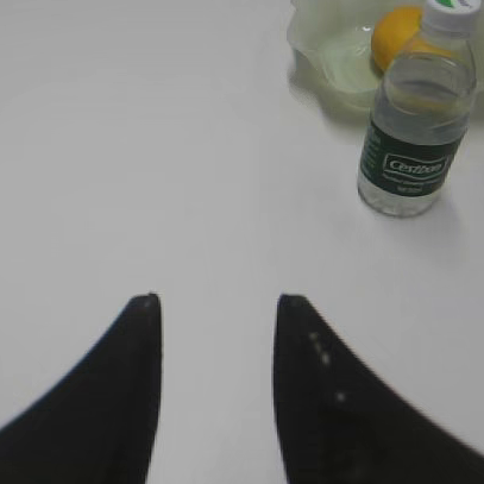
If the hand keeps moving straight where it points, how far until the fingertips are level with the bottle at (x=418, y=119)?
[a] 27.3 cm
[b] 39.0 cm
[a] 27.3 cm
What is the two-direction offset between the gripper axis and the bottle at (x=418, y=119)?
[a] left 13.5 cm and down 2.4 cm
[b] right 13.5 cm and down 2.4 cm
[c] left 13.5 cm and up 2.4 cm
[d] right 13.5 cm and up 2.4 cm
[b] right 13.5 cm and down 2.4 cm
